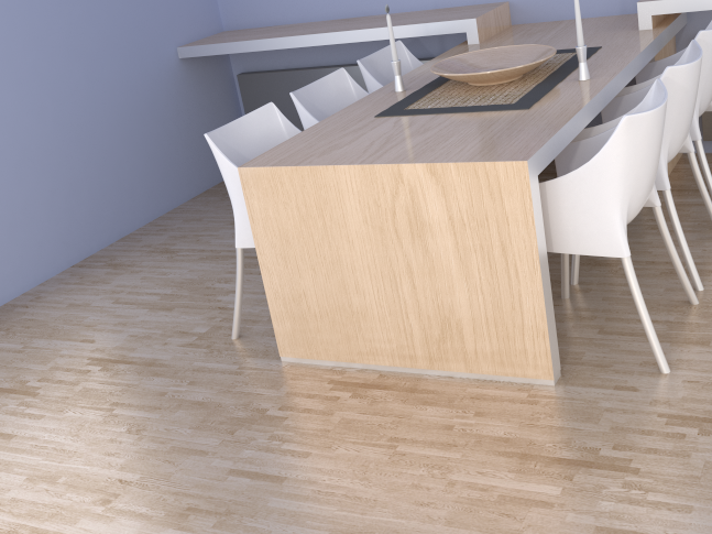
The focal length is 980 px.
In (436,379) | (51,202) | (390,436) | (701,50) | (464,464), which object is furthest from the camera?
(51,202)

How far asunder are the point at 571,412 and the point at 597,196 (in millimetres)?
629

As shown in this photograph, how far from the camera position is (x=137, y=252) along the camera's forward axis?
4.90 m

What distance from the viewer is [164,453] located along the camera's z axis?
9.91 feet

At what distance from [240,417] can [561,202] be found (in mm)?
1215

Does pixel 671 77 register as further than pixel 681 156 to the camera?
No

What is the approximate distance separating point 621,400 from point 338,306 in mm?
961

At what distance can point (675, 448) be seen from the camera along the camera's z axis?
2556mm

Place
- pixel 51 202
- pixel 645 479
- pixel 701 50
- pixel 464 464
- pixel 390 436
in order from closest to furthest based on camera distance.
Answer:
pixel 645 479, pixel 464 464, pixel 390 436, pixel 701 50, pixel 51 202

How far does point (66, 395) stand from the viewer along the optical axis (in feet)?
11.6

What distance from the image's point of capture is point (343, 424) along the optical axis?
298 cm

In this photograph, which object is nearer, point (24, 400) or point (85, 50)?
point (24, 400)

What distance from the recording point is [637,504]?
93.5 inches

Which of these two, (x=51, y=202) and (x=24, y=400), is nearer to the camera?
(x=24, y=400)

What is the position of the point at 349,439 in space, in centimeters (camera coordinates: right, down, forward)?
(-2, 51, 289)

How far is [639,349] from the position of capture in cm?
308

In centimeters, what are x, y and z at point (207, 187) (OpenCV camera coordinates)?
(-87, -47, 577)

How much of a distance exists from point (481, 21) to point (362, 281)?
2.02m

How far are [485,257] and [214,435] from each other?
1.01 metres

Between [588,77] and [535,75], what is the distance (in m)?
0.27

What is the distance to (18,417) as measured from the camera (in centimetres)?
343

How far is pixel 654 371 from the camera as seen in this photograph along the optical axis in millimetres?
2936

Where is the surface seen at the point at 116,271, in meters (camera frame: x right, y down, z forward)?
(-1.14, 0.02, 4.69)
